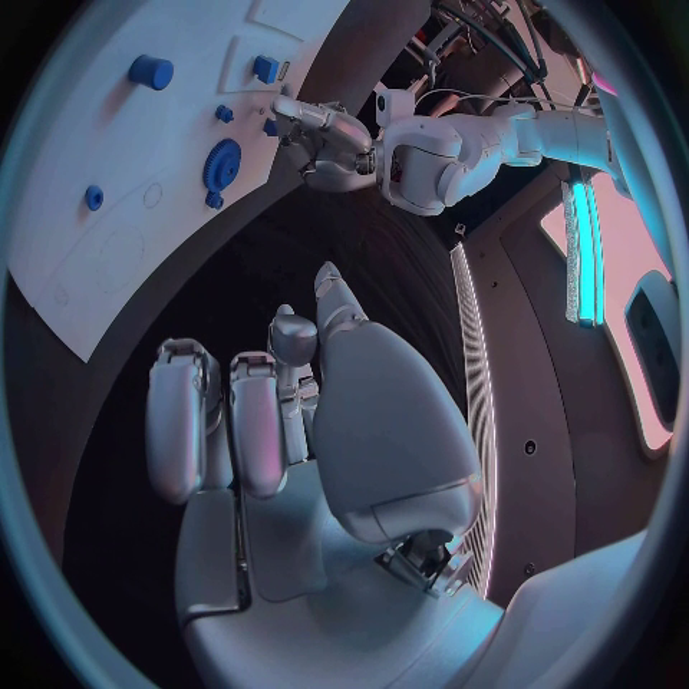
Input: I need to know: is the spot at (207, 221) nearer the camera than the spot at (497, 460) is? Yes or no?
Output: yes
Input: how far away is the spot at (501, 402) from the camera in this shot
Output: roughly 108.2cm
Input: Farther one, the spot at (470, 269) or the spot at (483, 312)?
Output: the spot at (470, 269)
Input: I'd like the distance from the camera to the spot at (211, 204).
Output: roughly 20.6cm
